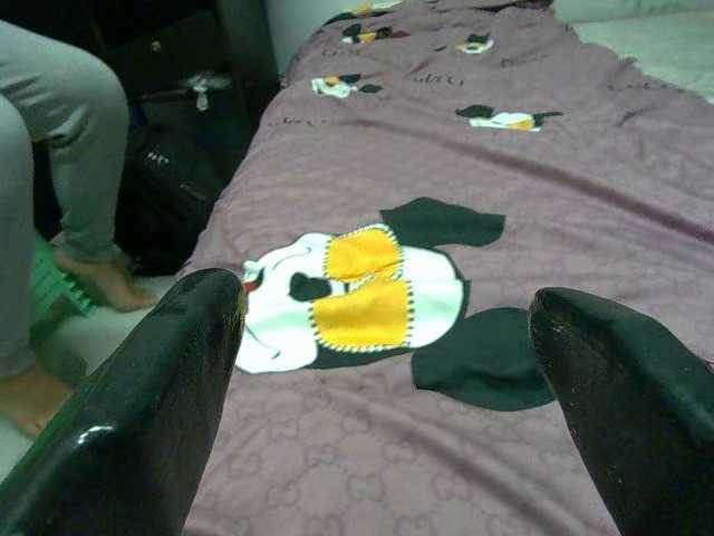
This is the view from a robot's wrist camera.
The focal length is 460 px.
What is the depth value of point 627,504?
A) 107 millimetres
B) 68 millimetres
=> B
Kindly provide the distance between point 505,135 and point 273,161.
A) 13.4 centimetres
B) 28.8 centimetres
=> B
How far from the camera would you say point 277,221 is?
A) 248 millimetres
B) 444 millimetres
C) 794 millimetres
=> B
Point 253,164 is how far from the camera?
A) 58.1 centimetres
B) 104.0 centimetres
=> A
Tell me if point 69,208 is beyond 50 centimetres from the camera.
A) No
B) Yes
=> B
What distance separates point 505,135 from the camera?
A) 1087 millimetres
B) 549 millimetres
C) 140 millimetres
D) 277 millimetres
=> B
